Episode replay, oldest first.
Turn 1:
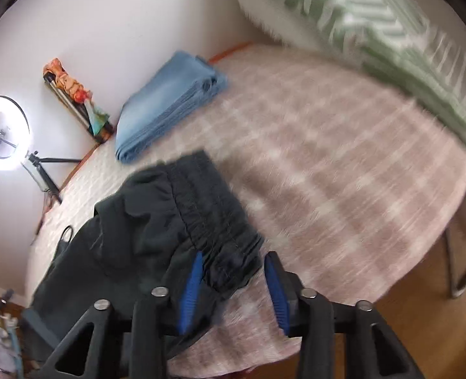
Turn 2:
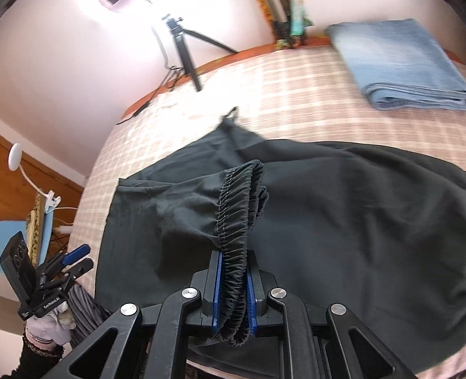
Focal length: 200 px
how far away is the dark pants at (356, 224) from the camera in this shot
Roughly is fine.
149 mm
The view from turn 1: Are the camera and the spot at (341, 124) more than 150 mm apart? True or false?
true
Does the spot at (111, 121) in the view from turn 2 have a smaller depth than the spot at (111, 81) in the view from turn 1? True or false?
false
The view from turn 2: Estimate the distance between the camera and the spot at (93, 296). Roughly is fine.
267 mm
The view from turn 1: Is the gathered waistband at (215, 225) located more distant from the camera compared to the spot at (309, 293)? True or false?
true
